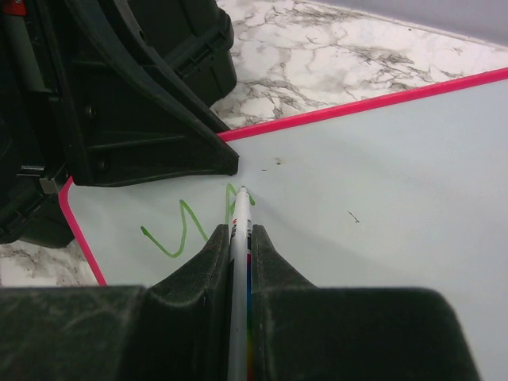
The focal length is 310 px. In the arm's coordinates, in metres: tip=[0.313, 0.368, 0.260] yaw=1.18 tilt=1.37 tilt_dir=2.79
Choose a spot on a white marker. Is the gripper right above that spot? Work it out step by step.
White marker: at (236, 367)
Where the gripper would land: (243, 233)
Offset right in the image ≈ 0.009 m (measured in the arm's xy plane; from this camera angle, the point appears left of the landing spot)
Offset up in the image ≈ -0.056 m
Image right, in the arm's axes = (cos(yaw), sin(yaw)) = (cos(1.18), sin(1.18)) = (0.381, 0.925)
Image up, in the arm's axes = (-sin(yaw), cos(yaw)) = (-0.925, 0.381)
Move = offset right × image right + offset up × image up = 0.009 × (0.381, 0.925) + (-0.056) × (-0.925, 0.381) = (0.055, -0.013) m
Target = tip + move = (0.313, 0.368) + (0.055, -0.013) = (0.368, 0.355) m
Distance to move = √(0.055² + (-0.013)²) = 0.057 m
Lined up (within 0.02 m)? 0.057 ≥ 0.02, so no
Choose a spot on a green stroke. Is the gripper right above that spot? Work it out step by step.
Green stroke: at (230, 190)
Where the gripper would land: (243, 233)
Offset right in the image ≈ -0.015 m
Offset up in the image ≈ 0.038 m
Image right, in the arm's axes = (cos(yaw), sin(yaw)) = (cos(1.18), sin(1.18)) = (0.381, 0.925)
Image up, in the arm's axes = (-sin(yaw), cos(yaw)) = (-0.925, 0.381)
Move = offset right × image right + offset up × image up = -0.015 × (0.381, 0.925) + 0.038 × (-0.925, 0.381) = (-0.041, 0.001) m
Target = tip + move = (0.313, 0.368) + (-0.041, 0.001) = (0.272, 0.369) m
Distance to move = √((-0.041)² + 0.001²) = 0.041 m
Lined up (within 0.02 m)? 0.041 ≥ 0.02, so no
